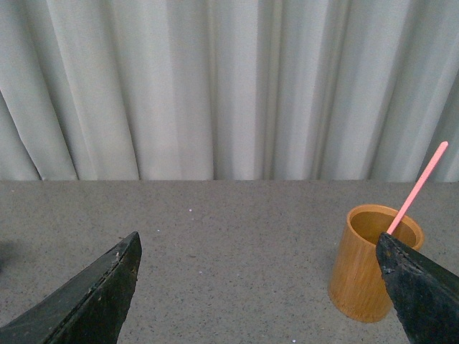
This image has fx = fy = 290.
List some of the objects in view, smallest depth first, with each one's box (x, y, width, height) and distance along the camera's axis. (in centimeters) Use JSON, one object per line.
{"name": "pink stick", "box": [387, 141, 61, 93], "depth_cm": 32.3}
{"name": "orange cup", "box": [328, 204, 97, 118], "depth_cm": 33.9}
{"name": "gray curtain", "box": [0, 0, 459, 181], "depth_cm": 55.9}

